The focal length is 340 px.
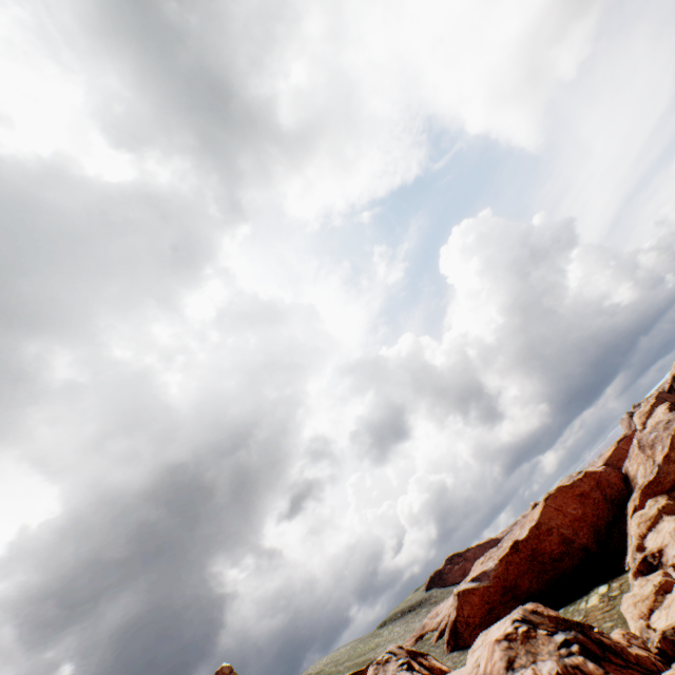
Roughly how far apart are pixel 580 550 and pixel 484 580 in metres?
14.9

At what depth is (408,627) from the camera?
70.3m

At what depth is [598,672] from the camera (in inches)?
695

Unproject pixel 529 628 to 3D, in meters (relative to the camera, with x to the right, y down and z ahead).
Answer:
(12.43, 18.77, 21.80)

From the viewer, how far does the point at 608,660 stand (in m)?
18.8

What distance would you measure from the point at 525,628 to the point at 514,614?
2.77 m

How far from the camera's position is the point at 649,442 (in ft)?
163

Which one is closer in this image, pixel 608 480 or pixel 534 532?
pixel 534 532

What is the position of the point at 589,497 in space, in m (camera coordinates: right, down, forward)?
(41.41, 26.31, 55.56)

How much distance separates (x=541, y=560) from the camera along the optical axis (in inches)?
1953

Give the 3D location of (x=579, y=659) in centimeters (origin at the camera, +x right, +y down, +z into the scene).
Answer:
(1323, 1762, 1845)

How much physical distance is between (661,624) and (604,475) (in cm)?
4489

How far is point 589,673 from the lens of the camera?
17.7 metres

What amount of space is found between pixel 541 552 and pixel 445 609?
961 inches

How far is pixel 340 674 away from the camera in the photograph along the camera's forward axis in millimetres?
62500

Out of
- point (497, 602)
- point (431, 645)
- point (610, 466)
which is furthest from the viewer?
point (610, 466)

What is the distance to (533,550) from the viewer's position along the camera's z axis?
163 ft

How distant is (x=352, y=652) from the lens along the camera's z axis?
7419 cm

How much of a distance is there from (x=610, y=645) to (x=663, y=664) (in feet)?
12.2

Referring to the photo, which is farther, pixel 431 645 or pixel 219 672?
pixel 219 672

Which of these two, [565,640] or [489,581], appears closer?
[565,640]

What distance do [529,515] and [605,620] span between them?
26524mm

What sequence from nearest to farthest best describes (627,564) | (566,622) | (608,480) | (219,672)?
(566,622), (627,564), (608,480), (219,672)
